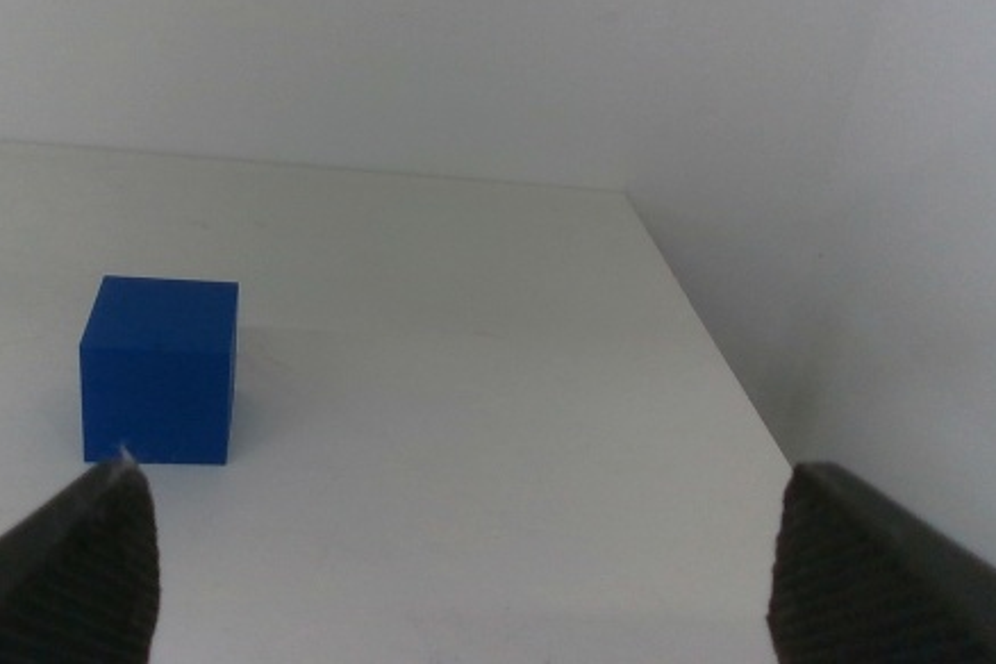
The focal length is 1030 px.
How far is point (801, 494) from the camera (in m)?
0.111
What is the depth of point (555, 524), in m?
0.378
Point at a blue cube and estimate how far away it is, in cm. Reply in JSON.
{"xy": [164, 369], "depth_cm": 36.3}
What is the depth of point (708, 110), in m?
0.646
